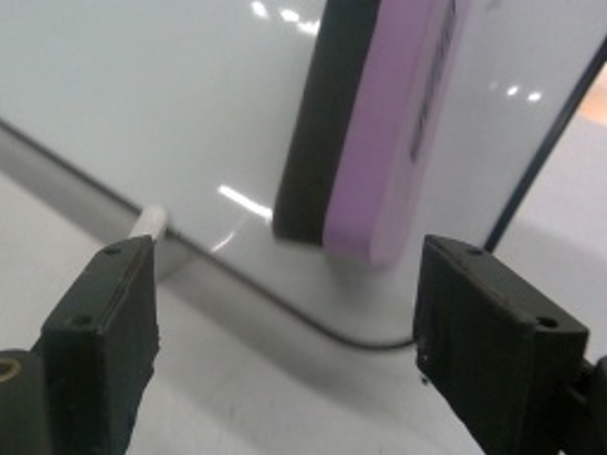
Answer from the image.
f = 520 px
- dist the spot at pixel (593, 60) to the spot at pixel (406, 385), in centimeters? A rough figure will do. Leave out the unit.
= 12
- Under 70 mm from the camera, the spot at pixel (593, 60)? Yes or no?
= no
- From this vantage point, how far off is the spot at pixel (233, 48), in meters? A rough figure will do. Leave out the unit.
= 0.20
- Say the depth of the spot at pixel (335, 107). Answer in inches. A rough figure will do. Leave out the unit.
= 5
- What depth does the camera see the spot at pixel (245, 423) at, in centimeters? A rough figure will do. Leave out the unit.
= 18
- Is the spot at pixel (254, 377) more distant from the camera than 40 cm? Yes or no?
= no
